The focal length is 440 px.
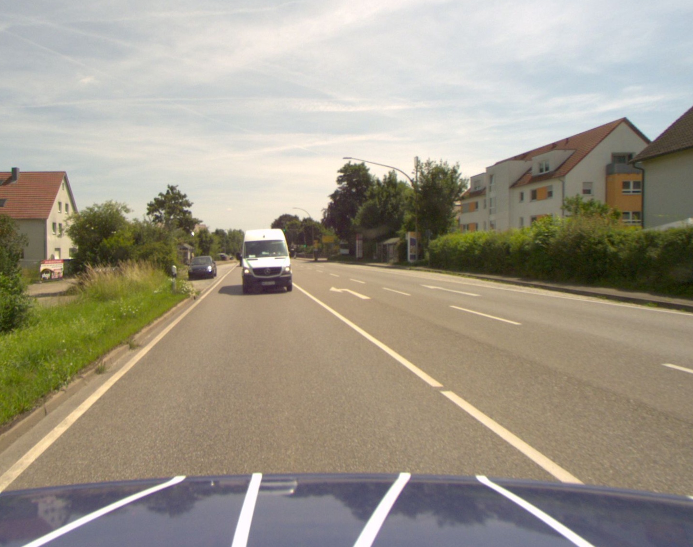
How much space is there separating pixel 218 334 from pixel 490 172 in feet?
179

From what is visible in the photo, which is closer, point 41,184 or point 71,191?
point 41,184

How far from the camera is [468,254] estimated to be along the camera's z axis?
28749mm

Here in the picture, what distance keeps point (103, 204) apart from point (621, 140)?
153 feet

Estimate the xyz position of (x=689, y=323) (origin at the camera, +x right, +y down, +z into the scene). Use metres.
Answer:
(6.65, 0.96, 10.47)

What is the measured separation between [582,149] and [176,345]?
49262 millimetres

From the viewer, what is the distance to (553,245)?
63.6ft

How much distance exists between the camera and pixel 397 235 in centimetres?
5389

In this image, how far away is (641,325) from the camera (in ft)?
33.7

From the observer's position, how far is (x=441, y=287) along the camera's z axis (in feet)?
63.6

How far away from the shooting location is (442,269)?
33.1 meters

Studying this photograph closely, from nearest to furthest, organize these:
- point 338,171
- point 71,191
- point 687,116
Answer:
point 687,116 < point 71,191 < point 338,171

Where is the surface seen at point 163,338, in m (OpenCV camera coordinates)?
(-3.72, 1.31, 8.30)

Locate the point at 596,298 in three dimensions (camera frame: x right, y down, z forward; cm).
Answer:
(689, 68, 1440)

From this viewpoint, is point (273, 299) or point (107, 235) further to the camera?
point (107, 235)

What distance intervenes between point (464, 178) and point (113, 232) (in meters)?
29.7

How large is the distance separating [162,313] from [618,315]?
420 inches

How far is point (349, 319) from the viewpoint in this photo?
1075cm

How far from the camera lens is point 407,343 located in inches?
322

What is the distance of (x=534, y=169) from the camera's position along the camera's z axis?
51.2 m

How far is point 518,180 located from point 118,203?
145 ft

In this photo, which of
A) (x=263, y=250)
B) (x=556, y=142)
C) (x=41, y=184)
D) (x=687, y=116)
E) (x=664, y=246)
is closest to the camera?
(x=664, y=246)
